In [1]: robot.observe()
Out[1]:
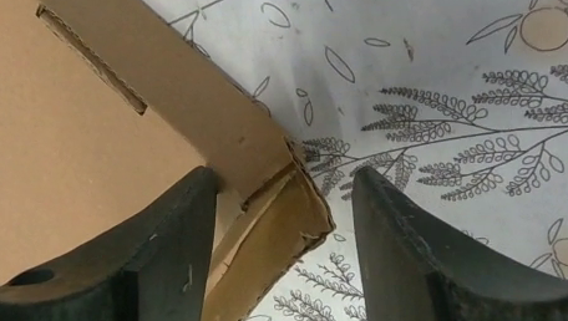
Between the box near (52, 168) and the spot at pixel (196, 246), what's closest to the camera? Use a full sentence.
In this photo, of the box near (52, 168) and the spot at pixel (196, 246), the one closer to the camera is the spot at pixel (196, 246).
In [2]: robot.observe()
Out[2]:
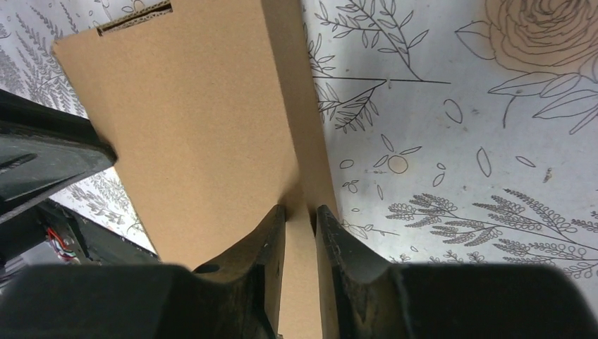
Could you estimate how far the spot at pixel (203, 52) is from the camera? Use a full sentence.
The spot at pixel (203, 52) has a depth from the camera of 0.12 metres.
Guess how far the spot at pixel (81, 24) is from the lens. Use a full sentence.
In camera coordinates, the spot at pixel (81, 24) has a depth of 0.21 metres.
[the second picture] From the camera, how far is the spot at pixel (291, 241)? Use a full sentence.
From the look of it, the spot at pixel (291, 241) is 0.15 metres from the camera.
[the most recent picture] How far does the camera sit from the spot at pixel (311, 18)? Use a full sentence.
The spot at pixel (311, 18) has a depth from the camera of 0.13 metres.
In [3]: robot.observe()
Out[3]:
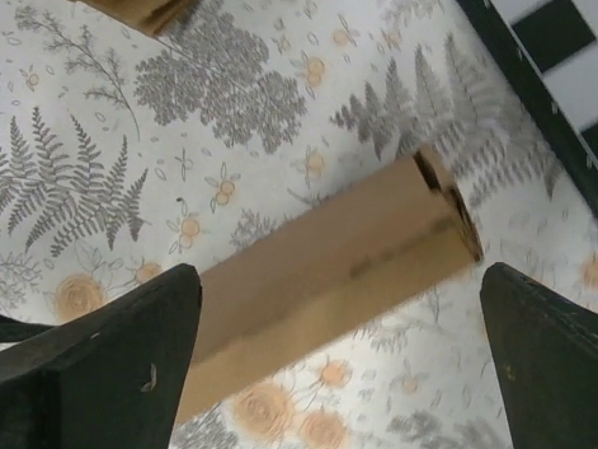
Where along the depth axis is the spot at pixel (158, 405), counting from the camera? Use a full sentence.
Seen from the camera, the spot at pixel (158, 405) lies at a depth of 0.12 metres.
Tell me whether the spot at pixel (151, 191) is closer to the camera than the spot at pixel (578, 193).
no
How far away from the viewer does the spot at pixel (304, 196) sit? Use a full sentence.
The camera's distance to the spot at pixel (304, 196) comes out to 0.35 metres.
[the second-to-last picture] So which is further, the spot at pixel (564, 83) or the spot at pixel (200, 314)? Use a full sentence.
Between the spot at pixel (564, 83) and the spot at pixel (200, 314), the greater distance from the camera belongs to the spot at pixel (564, 83).
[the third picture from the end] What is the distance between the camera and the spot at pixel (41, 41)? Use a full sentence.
From the look of it, the spot at pixel (41, 41) is 0.17 metres from the camera.
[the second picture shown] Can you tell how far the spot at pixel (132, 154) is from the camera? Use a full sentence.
From the lens, the spot at pixel (132, 154) is about 0.18 metres away.
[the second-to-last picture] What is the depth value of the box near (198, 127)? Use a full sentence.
The picture puts the box near (198, 127) at a depth of 0.14 metres.
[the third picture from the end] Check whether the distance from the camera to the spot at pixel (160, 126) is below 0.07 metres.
no
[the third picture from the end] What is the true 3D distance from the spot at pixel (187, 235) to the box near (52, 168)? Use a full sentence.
Going straight from the spot at pixel (187, 235) to the box near (52, 168) covers 0.10 metres.
